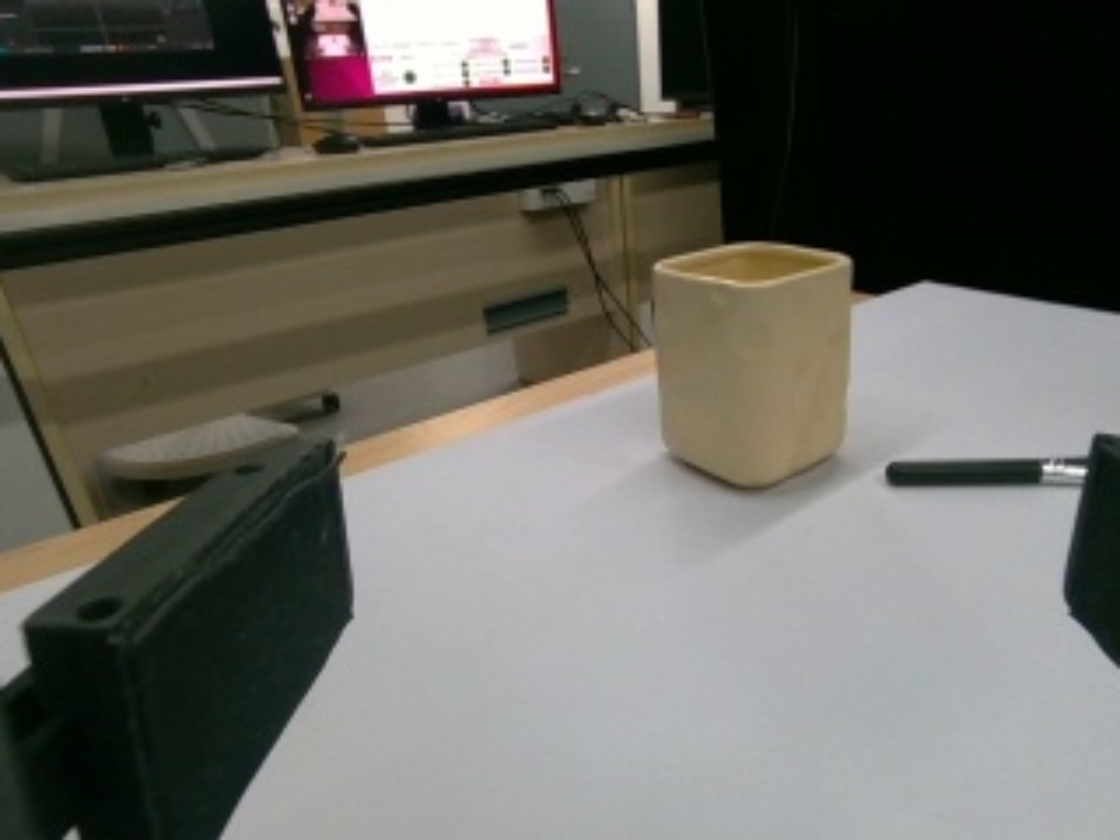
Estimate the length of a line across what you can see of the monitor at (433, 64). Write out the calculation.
Real size ≈ 61.0 cm
Edge pixels: (292, 64), (558, 64)
Apparent size = 558 - 292 = 266 px
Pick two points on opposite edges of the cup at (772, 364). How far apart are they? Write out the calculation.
Real size ≈ 9.6 cm
Edge pixels: (659, 364), (848, 364)
Apparent size = 848 - 659 = 189 px
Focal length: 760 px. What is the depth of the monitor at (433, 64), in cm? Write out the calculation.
Distance from the camera = focal length * real size / apparent size = 760 * 61.0 / 266 = 174.3 cm
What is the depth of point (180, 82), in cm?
151.6
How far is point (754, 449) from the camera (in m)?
0.377
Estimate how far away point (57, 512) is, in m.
1.241
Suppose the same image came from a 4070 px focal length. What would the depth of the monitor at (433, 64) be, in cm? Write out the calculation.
Distance from the camera = focal length * real size / apparent size = 4070 * 61.0 / 266 = 933.3 cm
